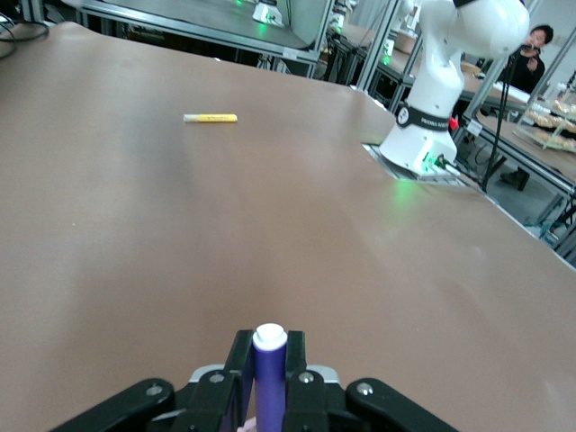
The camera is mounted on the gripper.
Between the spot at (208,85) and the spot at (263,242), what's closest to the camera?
spot at (263,242)
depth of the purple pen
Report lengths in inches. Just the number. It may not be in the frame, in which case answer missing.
5.9
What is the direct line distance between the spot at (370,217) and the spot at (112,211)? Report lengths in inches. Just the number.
17.7
